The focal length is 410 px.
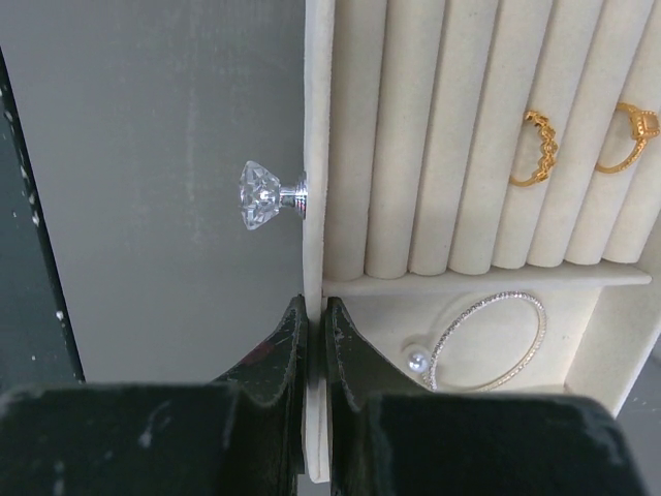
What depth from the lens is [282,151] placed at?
0.187 meters

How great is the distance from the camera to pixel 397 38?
0.138 metres

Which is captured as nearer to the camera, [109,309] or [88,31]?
[88,31]

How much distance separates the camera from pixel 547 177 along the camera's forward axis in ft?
0.531

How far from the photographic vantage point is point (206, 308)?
0.219m

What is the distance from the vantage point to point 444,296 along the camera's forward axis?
187 mm

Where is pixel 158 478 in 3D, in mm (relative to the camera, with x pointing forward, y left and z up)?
(30, 13, -17)

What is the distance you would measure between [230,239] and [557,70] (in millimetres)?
156

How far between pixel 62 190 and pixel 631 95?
24.6 centimetres

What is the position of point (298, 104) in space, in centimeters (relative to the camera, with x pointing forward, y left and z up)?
(17.9, 1.4, 6.5)

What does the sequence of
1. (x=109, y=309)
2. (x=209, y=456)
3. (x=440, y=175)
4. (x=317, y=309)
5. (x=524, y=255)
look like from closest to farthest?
(x=209, y=456) < (x=317, y=309) < (x=440, y=175) < (x=524, y=255) < (x=109, y=309)

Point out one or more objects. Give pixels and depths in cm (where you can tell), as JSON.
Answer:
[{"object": "silver bracelet", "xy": [485, 341]}, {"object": "small pearl bead", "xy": [417, 361], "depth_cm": 19.9}, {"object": "crystal knob", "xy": [263, 194], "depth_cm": 12.9}, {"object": "beige tray", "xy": [315, 155], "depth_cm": 11.3}]

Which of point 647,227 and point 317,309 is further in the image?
point 647,227

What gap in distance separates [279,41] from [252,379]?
5.68 inches

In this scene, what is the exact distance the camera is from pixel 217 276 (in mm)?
211

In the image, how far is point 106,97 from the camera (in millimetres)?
171

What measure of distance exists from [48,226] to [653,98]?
10.58 inches

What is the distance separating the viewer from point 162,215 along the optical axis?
19.5 centimetres
